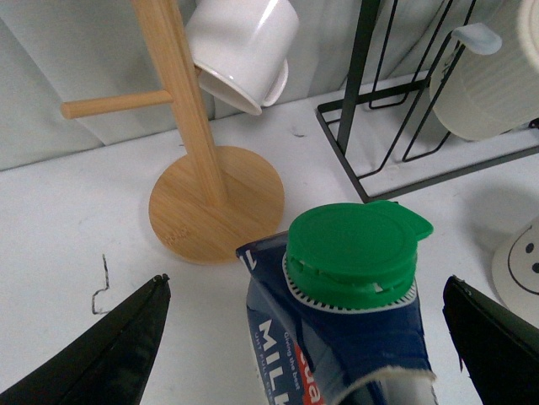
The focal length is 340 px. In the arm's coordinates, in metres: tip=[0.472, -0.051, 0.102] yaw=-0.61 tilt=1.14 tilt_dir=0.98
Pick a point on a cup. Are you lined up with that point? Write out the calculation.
Cup: at (240, 40)
Going straight down, the gripper lands at: (299, 278)
Offset right in the image ≈ -0.028 m
Offset up in the image ≈ 0.155 m
Image right, in the arm's axes = (cos(yaw), sin(yaw)) = (cos(-0.61), sin(-0.61)) = (0.820, -0.573)
Image up, in the arm's axes = (-sin(yaw), cos(yaw)) = (0.573, 0.820)
Move = offset right * image right + offset up * image up = -0.028 * (0.820, -0.573) + 0.155 * (0.573, 0.820) = (0.066, 0.143) m
Goal = tip + move = (0.472, -0.051) + (0.066, 0.143) = (0.538, 0.092) m
Length of the move = sqrt(0.066^2 + 0.143^2) = 0.157 m
Lined up (within 0.02 m)? 0.157 >= 0.02, so no
